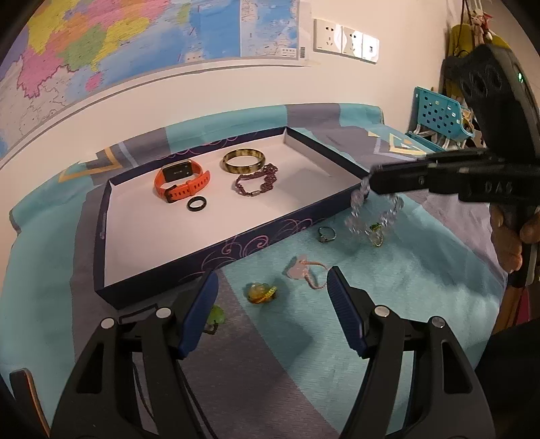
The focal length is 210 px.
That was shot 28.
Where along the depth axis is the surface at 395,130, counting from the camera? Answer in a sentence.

I'd estimate 0.469 m.

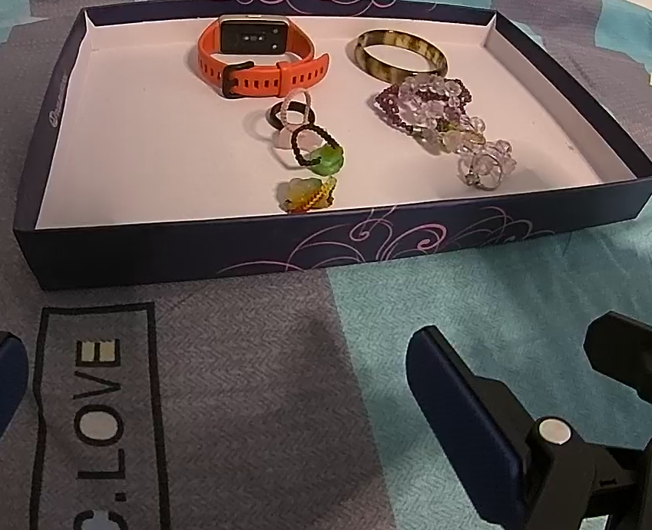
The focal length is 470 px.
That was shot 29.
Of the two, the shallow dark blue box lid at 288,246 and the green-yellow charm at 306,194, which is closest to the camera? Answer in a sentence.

The shallow dark blue box lid is the nearer one.

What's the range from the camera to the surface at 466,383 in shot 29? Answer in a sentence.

It's roughly 0.093 m from the lens.

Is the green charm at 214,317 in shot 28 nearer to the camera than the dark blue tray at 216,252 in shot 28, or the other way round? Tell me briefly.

Looks like the green charm.

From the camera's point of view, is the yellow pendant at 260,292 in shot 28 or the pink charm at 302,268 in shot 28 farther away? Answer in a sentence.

The more distant is the pink charm.

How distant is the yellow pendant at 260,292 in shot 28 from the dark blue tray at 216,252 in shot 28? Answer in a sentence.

I get 0.044 m.

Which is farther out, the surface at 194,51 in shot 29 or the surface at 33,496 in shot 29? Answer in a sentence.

The surface at 194,51 in shot 29 is farther.

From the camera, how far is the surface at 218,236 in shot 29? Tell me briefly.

Around 0.144 m.

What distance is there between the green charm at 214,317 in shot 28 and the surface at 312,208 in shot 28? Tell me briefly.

Straight line: 0.122 m.

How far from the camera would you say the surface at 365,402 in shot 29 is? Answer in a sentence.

It's about 0.147 m away.

